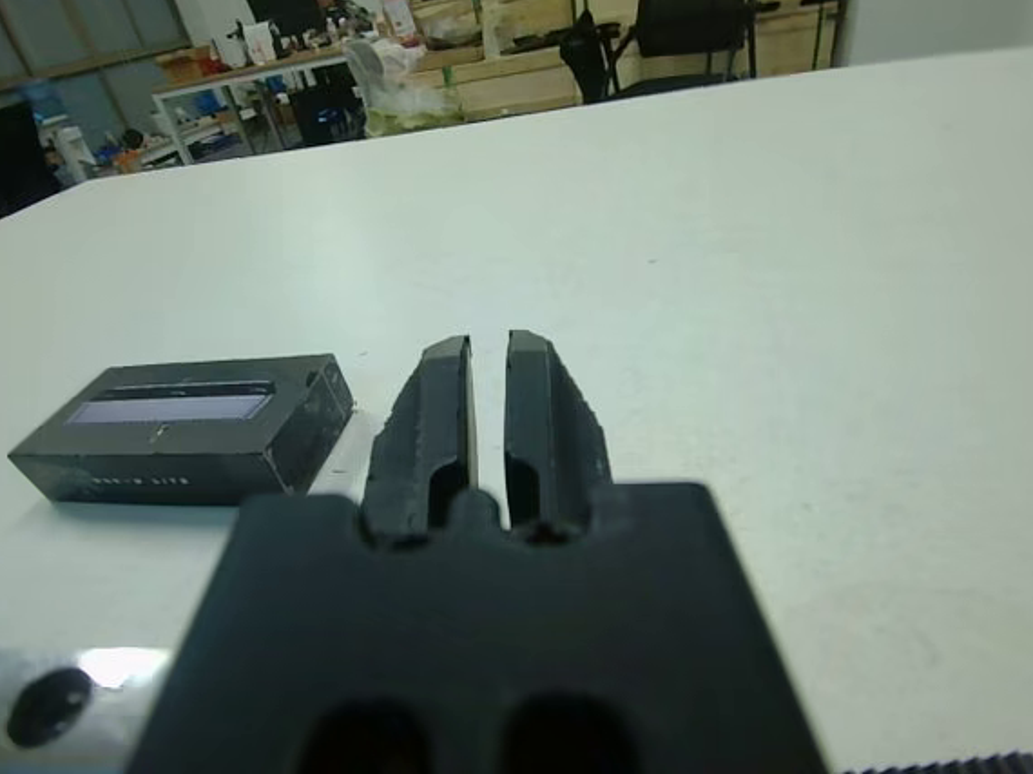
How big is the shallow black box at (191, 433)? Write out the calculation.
True span ≈ 12.2 cm
Edge pixels: (21, 443), (345, 425)
Span in pixels = √((345 - 21)² + (443 - 425)²) = 324 px
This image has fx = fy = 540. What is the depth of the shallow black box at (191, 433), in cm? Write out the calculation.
Distance from the camera = focal length · true span / span in pixels = 540 · 12.2 / 324 = 20.3 cm
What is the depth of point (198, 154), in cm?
393.1
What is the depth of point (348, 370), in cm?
24.8
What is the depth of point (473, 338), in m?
0.252
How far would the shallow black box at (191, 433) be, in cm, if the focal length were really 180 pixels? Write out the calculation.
Distance from the camera = focal length · true span / span in pixels = 180 · 12.2 / 324 = 6.8 cm
